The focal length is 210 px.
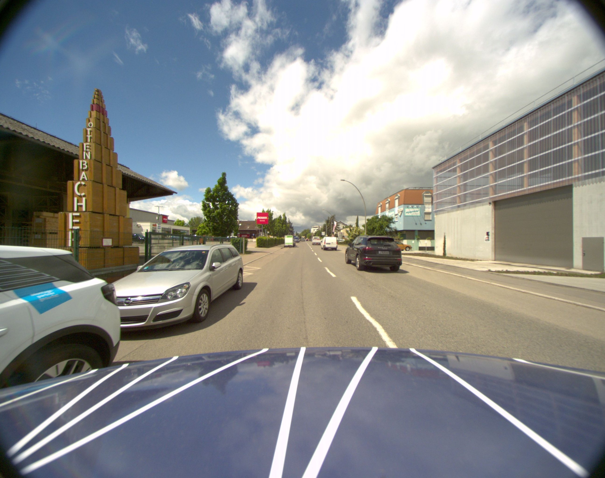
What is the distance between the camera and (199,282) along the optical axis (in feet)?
14.4

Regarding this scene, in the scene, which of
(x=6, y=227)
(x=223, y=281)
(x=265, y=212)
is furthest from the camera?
(x=265, y=212)

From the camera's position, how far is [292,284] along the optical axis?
8.00m

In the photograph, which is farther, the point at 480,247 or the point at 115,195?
the point at 480,247

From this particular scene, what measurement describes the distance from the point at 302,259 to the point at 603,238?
63.8ft

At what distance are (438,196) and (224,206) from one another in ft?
94.3

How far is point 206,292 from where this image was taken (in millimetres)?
4391

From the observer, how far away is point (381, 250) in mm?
8439

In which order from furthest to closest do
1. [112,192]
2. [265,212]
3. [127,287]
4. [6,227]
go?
[265,212] > [6,227] > [112,192] > [127,287]

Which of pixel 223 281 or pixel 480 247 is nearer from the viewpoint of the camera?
pixel 223 281

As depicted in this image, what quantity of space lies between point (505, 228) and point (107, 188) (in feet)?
94.7

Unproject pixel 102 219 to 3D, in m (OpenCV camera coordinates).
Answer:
(-6.50, -0.69, 6.85)

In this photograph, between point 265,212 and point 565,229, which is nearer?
point 565,229

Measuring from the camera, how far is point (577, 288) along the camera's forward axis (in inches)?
275

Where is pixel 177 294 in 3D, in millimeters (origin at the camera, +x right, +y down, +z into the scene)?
(-2196, 917, 3689)

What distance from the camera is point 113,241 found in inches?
286

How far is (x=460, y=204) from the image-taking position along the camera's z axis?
83.5 feet

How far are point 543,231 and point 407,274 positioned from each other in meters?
17.0

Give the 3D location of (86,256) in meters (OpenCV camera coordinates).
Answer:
(-6.37, 0.44, 6.21)

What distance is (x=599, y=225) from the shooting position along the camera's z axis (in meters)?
13.5

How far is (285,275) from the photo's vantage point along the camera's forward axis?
10180 millimetres

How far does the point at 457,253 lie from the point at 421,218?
1535 centimetres

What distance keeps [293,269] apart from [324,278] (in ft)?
11.9
